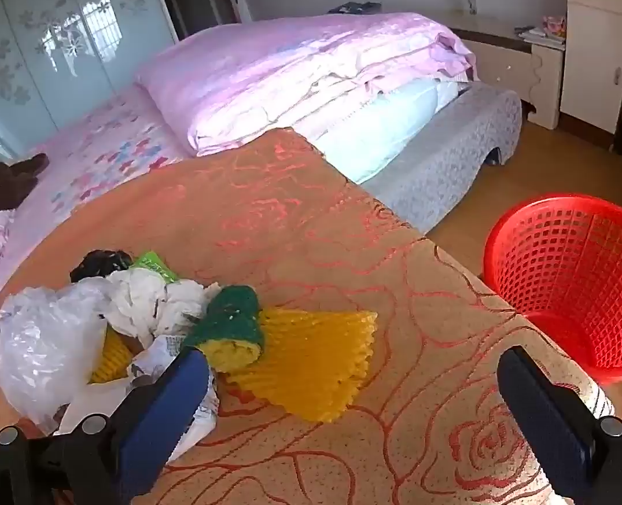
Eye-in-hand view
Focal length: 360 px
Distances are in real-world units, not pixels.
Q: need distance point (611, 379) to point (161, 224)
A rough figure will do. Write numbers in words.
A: forty-three centimetres
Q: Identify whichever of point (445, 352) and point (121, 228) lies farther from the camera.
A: point (121, 228)
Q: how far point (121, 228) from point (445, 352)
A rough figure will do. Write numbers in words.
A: thirty-six centimetres
